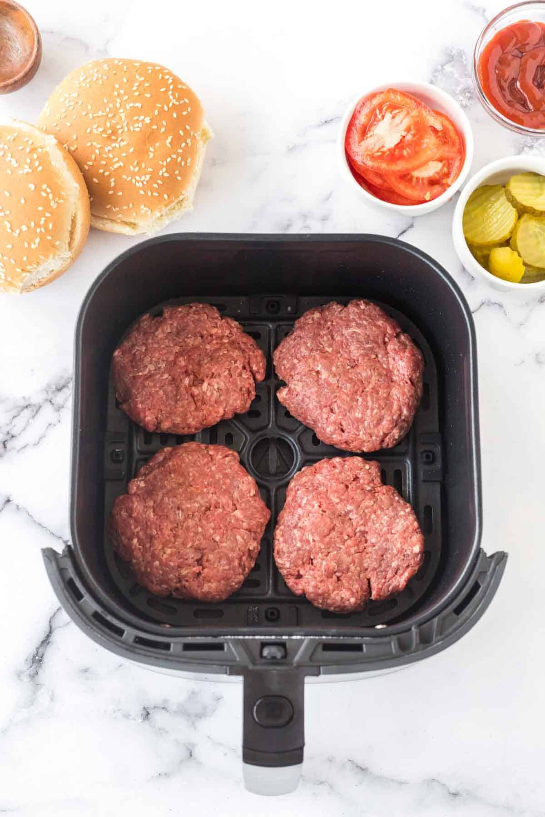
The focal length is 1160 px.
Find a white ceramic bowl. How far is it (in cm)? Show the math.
Position in the image: (433, 102)
Opposite edges: (364, 200), (451, 97)
Size in pixels = sqrt((451 - 364)^2 + (200 - 97)^2) = 135 px
Actual size: about 8.6 cm
Distance from the camera = focal length * actual size / size in pixels = 1160 * 8.6 / 135 = 73.9 cm
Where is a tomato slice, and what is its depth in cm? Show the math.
Position in the image: (390, 133)
Opposite edges: (345, 136), (439, 130)
Size in pixels = sqrt((439 - 345)^2 + (136 - 130)^2) = 94 px
Actual size: about 5.9 cm
Distance from the camera = focal length * actual size / size in pixels = 1160 * 5.9 / 94 = 72.8 cm
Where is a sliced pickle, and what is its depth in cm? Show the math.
Position in the image: (488, 216)
Opposite edges: (481, 246), (495, 184)
Size in pixels = sqrt((495 - 481)^2 + (246 - 184)^2) = 64 px
Actual size: about 4.0 cm
Distance from the camera = focal length * actual size / size in pixels = 1160 * 4.0 / 64 = 72.5 cm
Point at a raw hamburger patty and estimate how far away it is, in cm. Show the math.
Position in the image: (190, 523)
Opposite edges: (171, 593), (211, 446)
Size in pixels = sqrt((211 - 171)^2 + (593 - 446)^2) = 152 px
Actual size: about 9.3 cm
Distance from the camera = focal length * actual size / size in pixels = 1160 * 9.3 / 152 = 71.0 cm
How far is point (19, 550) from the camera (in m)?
0.747
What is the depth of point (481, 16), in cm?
78.5
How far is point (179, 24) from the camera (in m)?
0.780
